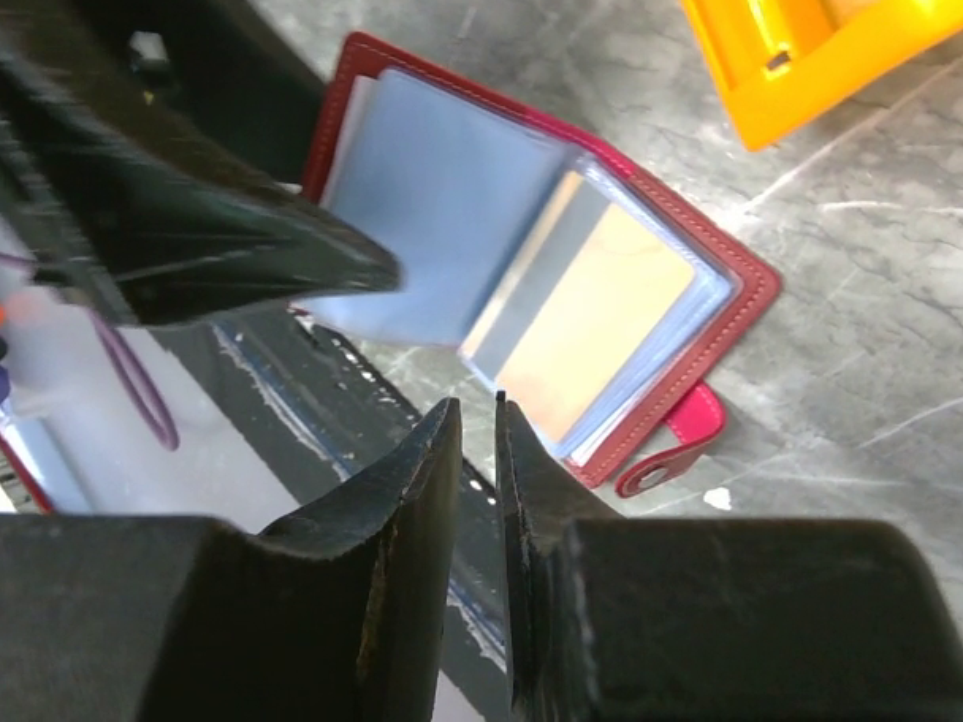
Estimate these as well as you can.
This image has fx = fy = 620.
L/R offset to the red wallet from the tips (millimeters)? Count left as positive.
-66
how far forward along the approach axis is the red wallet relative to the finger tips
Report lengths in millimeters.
38
